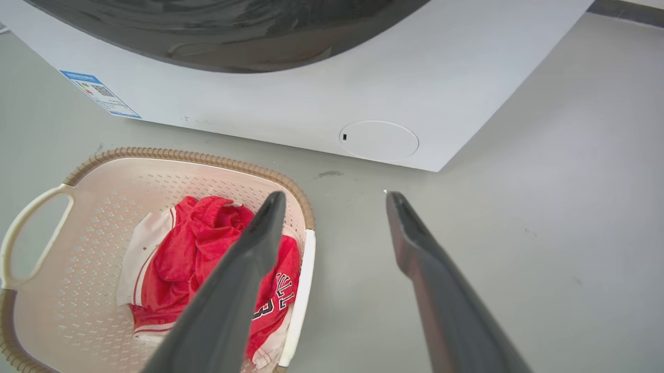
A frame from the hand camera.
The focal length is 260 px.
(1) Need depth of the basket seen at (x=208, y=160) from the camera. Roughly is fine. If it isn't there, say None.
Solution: 298 millimetres.
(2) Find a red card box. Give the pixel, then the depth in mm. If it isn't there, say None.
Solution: None
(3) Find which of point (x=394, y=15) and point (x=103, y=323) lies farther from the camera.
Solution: Point (x=103, y=323).
